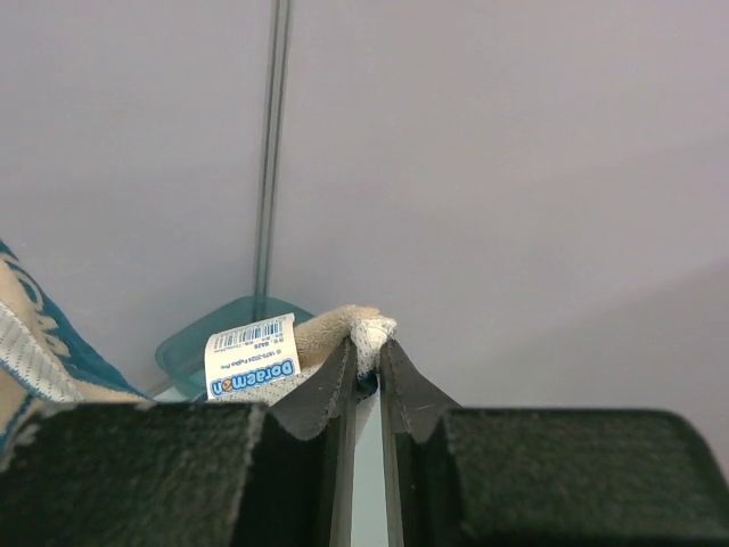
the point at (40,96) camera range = 60.7 cm
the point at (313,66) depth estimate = 86.9 cm
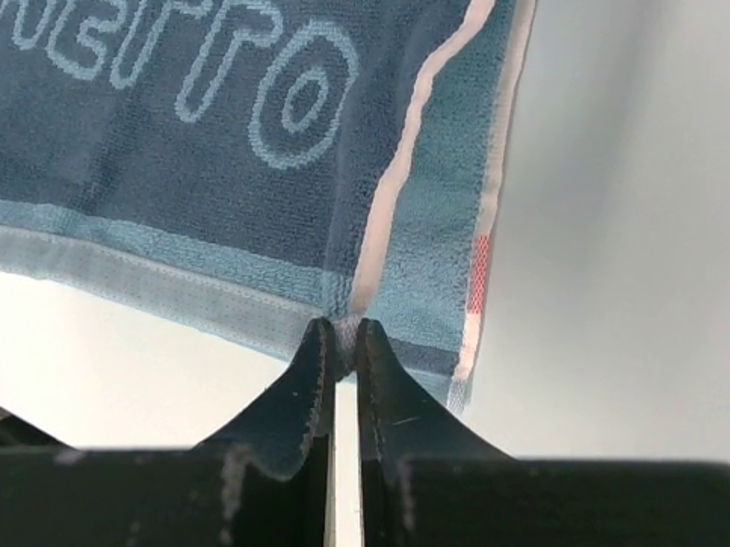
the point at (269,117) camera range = 20.9 cm
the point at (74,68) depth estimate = 24.5 cm
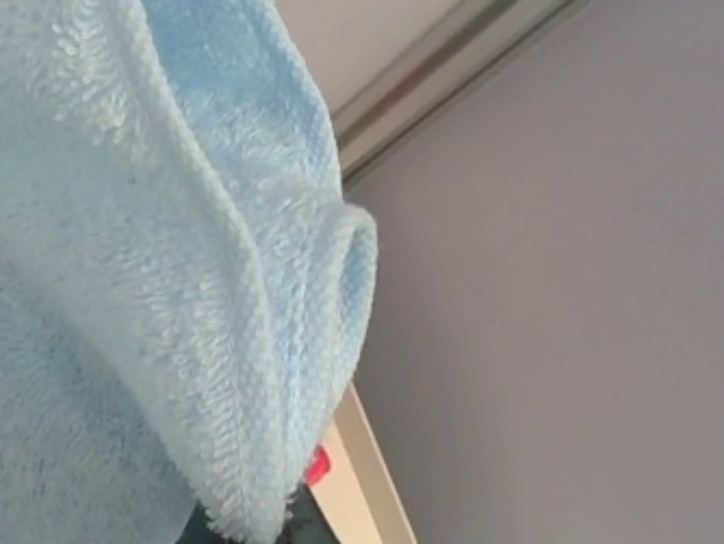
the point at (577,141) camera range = 43.9 cm
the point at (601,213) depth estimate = 43.7 cm
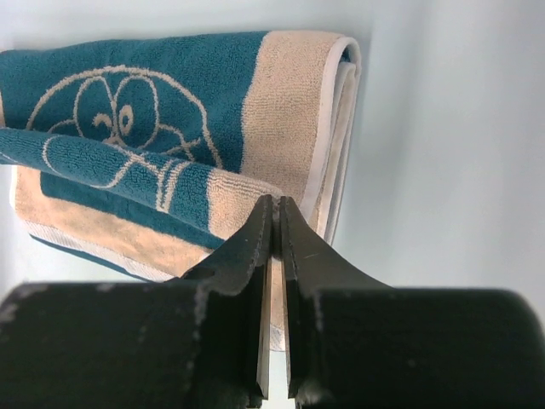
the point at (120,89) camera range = 27.1 cm
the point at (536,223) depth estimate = 18.2 cm
